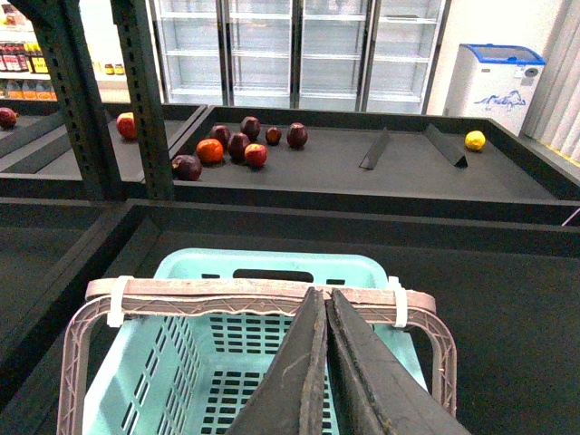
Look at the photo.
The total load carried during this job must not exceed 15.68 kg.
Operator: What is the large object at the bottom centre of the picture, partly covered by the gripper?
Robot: A shopping basket
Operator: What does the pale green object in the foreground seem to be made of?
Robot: Plastic
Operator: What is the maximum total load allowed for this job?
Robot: The maximum total load allowed is 15.68 kg.
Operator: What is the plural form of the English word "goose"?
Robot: The plural of "goose" is "geese".
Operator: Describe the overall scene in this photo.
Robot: The scene looks like a grocery store, with a mint green basket in the foreground and a dark gripper reaching over it. Behind it, dark display bins hold a few scattered round items in red, orange and yellow. White-framed glass doors, a white and blue box-shaped unit and shelves of colourful goods fill the background.
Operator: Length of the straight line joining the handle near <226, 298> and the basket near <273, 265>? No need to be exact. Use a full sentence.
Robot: The Euclidean distance from the handle near <226, 298> to the basket near <273, 265> measures 22 cm.
